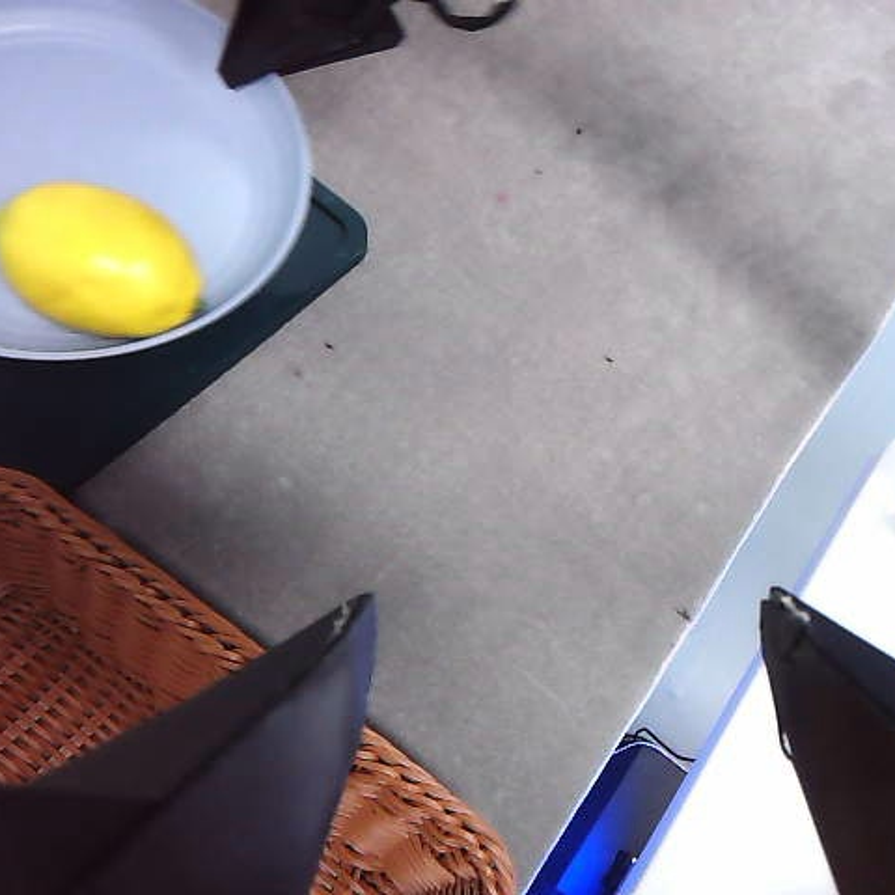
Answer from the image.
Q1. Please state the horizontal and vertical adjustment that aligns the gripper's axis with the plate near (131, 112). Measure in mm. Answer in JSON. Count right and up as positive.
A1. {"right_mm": -213, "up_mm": 80}

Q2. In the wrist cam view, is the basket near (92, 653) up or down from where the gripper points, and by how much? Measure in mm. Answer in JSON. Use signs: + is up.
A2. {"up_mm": -146}

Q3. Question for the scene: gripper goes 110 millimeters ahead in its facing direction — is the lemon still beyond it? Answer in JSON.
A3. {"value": true}

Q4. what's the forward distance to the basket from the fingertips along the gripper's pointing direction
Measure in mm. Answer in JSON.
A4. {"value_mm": 207}

